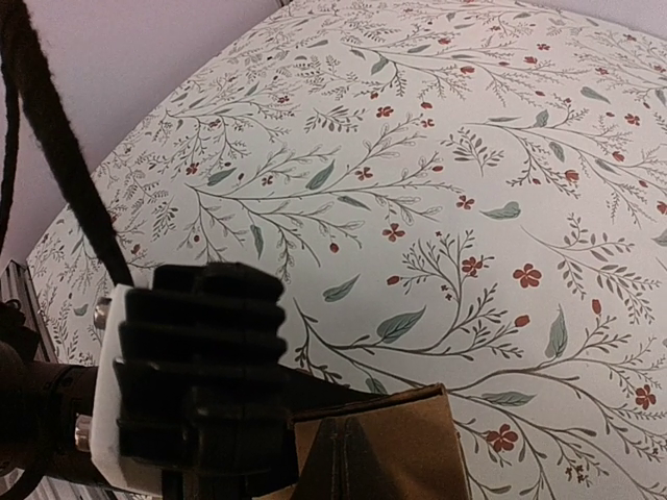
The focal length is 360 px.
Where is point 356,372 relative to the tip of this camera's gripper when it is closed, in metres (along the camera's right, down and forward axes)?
(0.011, 0.019, 0.102)

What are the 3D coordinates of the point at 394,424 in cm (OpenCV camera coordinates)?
(1.7, 5.2, 9.5)

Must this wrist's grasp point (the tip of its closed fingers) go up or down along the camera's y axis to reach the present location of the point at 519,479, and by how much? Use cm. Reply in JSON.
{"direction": "down", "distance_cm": 6.5}

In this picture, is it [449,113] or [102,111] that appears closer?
[449,113]

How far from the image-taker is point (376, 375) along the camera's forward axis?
7.53 inches

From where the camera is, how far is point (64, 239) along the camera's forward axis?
15.05 inches

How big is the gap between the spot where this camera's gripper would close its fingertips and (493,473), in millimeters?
112

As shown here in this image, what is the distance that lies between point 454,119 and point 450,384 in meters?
0.216

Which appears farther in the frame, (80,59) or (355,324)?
(80,59)

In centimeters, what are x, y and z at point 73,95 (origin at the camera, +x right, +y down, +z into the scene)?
(-40.6, -23.7, 41.3)

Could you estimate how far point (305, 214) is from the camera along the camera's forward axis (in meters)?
0.271

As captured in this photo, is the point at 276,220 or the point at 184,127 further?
the point at 184,127

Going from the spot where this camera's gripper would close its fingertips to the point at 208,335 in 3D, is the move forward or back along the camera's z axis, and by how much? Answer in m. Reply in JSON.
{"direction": "back", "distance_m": 0.048}

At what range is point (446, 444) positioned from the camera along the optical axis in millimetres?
86

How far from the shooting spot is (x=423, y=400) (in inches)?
3.77

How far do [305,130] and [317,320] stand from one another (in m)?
0.193

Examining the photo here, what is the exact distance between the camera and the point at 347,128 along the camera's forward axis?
0.312 metres

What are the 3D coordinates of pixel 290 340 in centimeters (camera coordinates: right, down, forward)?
(-2.8, 5.8, 21.9)

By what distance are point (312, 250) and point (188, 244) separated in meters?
0.121

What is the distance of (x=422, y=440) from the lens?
0.293ft

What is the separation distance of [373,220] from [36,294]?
428 millimetres

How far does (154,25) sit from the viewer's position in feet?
1.528

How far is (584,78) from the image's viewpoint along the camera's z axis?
26.5 centimetres

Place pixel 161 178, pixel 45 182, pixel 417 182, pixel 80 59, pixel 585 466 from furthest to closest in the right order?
1. pixel 45 182
2. pixel 80 59
3. pixel 161 178
4. pixel 417 182
5. pixel 585 466

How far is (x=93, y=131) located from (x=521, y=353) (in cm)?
62.4

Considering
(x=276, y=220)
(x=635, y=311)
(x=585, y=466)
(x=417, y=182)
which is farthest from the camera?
(x=276, y=220)

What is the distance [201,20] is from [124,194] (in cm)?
38.0
